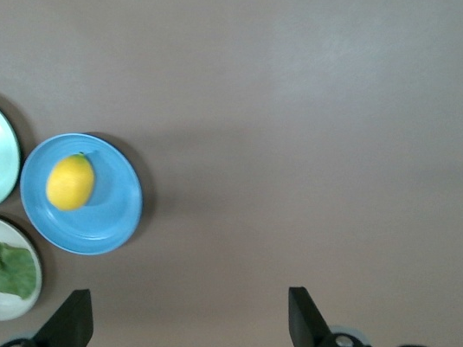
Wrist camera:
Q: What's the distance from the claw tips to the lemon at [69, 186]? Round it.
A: The distance separating the lemon at [69, 186] from the fingertips is 38 centimetres.
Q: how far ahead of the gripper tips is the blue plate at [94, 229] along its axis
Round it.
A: The approach-axis offset between the TCP and the blue plate at [94, 229] is 38 centimetres.
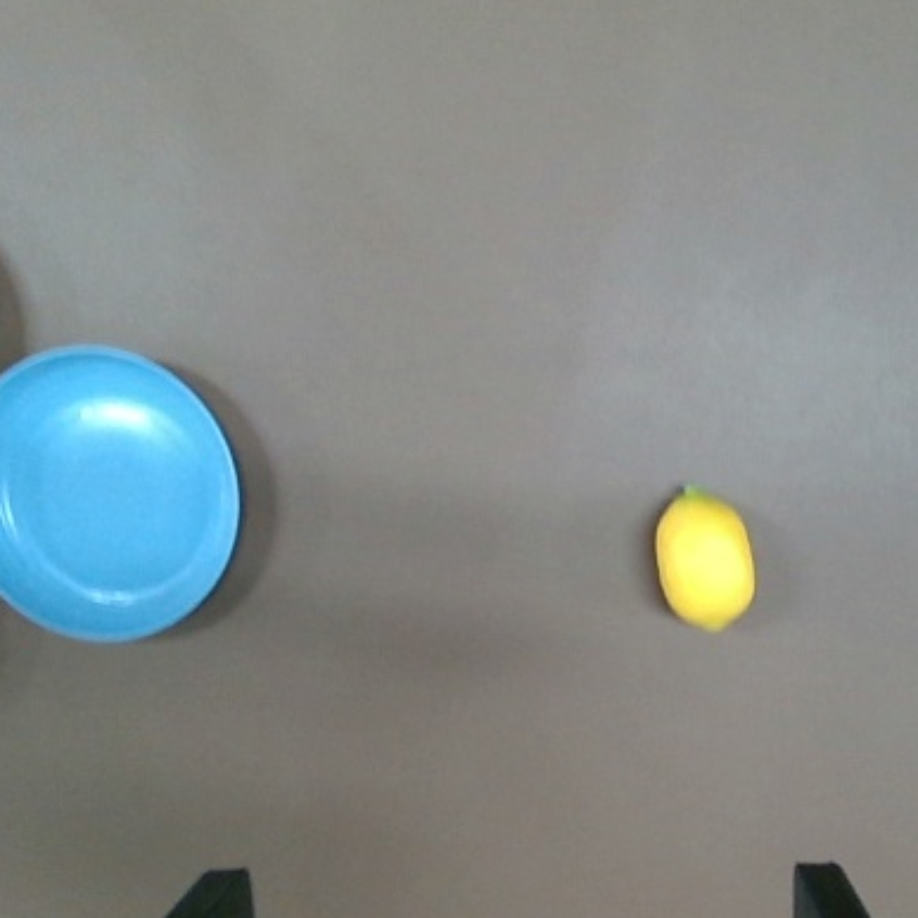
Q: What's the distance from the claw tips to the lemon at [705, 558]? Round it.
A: The distance separating the lemon at [705, 558] from the fingertips is 40 centimetres.
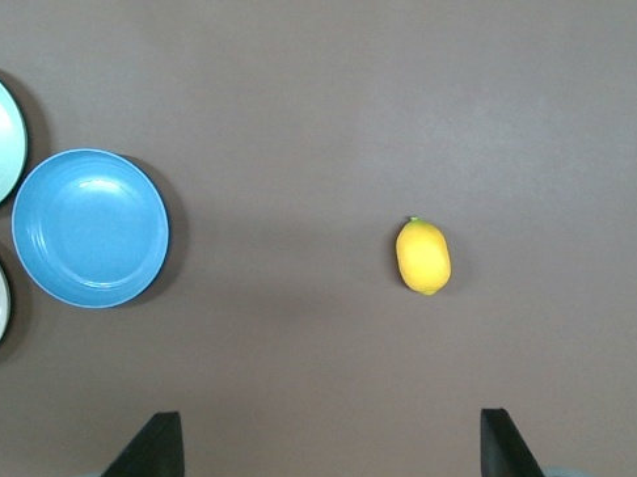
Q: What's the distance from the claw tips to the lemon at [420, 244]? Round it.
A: The distance separating the lemon at [420, 244] from the fingertips is 41 centimetres.
